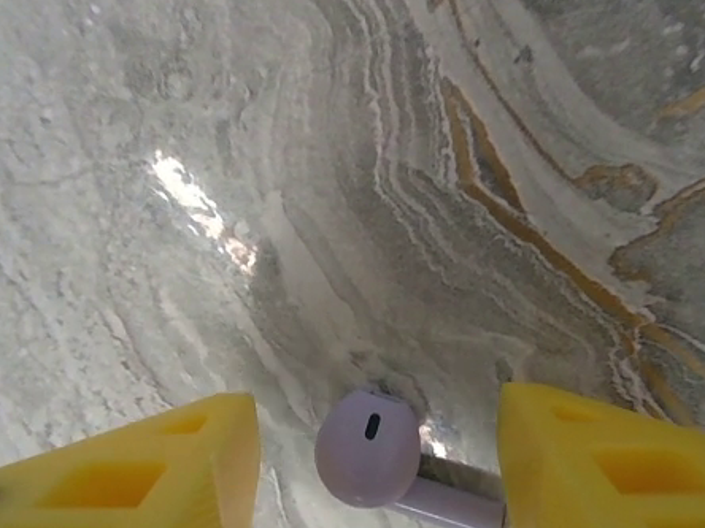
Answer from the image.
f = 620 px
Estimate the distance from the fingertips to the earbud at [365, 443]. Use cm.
It measures 0.4 cm.
